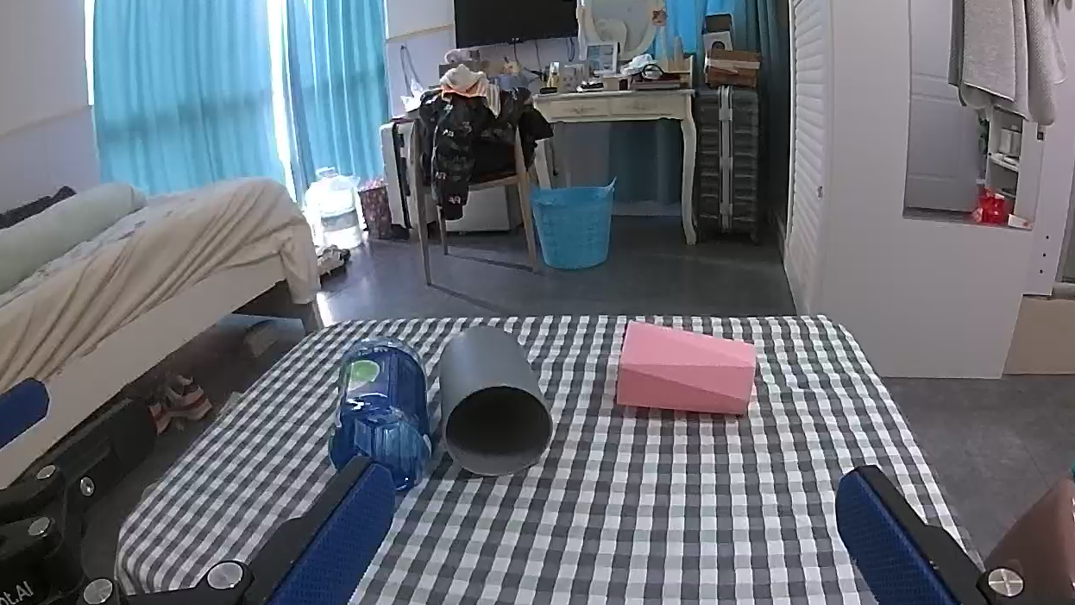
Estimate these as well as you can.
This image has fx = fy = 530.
To grasp the pink faceted cup at column 686, row 381, what opening width is needed?
Answer:
57 mm
Estimate depth: the grey cylindrical cup at column 493, row 417.
Answer:
373 mm
Depth check: which is nearer the camera, the blue plastic bottle at column 380, row 412 or the pink faceted cup at column 686, row 381?
Answer:
The blue plastic bottle
Where along the depth axis is the checkered table at column 618, row 577, counting from the camera?
Answer:
256 mm
How long would the pink faceted cup at column 686, row 381 be if I held it up to a ruler?
Answer:
96 mm
